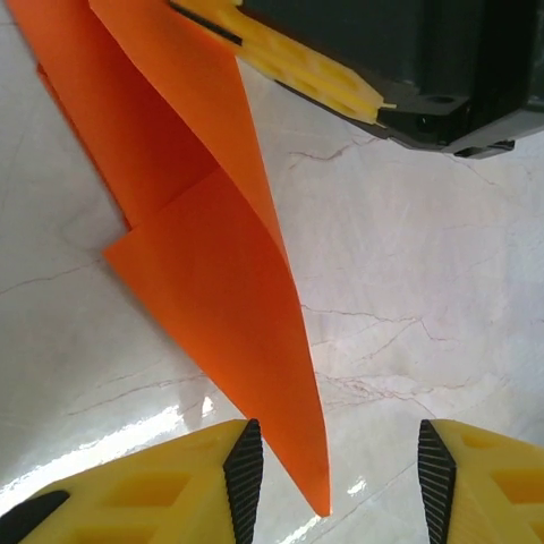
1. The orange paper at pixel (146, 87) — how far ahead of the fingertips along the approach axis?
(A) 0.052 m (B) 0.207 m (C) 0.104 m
(A)
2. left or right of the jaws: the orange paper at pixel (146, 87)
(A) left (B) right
(A)
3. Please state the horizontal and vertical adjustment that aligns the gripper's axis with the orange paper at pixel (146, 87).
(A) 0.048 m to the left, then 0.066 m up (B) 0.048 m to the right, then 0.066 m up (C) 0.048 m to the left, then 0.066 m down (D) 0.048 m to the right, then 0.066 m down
(A)
